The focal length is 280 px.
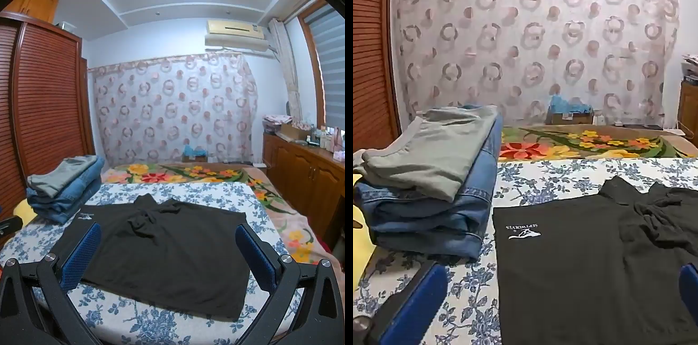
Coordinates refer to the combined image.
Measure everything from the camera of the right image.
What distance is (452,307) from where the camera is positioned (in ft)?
0.822

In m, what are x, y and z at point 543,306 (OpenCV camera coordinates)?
(0.015, 0.131, 0.249)

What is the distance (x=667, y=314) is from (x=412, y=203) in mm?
292

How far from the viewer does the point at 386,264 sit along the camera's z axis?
0.303 meters

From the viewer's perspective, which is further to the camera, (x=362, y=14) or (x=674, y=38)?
(x=674, y=38)

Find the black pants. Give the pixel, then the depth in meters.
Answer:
[611, 272], 0.277 meters

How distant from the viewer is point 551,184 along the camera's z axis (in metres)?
0.460

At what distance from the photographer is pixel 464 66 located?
79.68 inches

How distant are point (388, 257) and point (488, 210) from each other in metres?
0.149

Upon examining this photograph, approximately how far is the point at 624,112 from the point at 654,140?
846mm

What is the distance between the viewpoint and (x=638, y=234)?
1.045 ft

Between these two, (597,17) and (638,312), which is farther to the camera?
(597,17)

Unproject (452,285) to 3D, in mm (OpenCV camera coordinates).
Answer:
(-82, 121, 277)

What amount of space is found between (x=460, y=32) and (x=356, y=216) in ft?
5.896

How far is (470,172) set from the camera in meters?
0.334

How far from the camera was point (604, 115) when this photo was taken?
2.185 metres

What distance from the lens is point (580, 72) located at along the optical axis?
6.734 ft

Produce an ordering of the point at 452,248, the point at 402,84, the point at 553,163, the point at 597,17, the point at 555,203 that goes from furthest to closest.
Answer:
the point at 402,84, the point at 597,17, the point at 553,163, the point at 555,203, the point at 452,248
